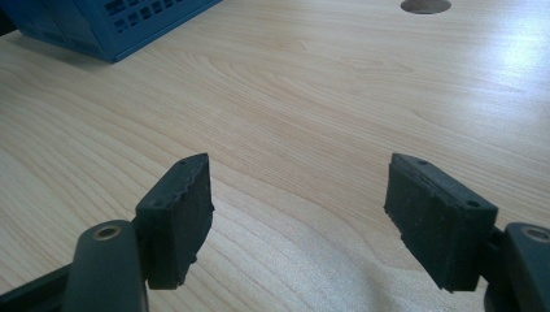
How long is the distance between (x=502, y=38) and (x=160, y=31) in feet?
1.17

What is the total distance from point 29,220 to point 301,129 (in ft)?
0.60

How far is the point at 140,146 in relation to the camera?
0.684 feet

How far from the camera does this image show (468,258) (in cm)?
6.9

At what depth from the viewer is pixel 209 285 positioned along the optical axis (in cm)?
13.2

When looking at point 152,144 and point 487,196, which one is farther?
point 152,144

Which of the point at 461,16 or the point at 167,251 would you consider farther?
the point at 461,16

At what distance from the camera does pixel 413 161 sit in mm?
89

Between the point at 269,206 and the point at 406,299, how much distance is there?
7.8 cm

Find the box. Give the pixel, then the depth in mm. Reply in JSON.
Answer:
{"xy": [103, 25], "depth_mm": 292}

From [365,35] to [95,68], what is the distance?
0.958 feet

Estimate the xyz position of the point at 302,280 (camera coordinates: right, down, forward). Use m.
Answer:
(0.013, 0.056, 0.128)

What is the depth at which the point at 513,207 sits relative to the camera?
0.14m

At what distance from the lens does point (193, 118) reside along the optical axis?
0.22 m

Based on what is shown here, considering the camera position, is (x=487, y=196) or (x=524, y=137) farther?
(x=524, y=137)

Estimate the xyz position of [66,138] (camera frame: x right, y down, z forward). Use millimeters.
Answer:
(-170, -14, 229)

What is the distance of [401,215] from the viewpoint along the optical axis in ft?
0.30

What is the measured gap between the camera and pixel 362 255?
0.13 metres
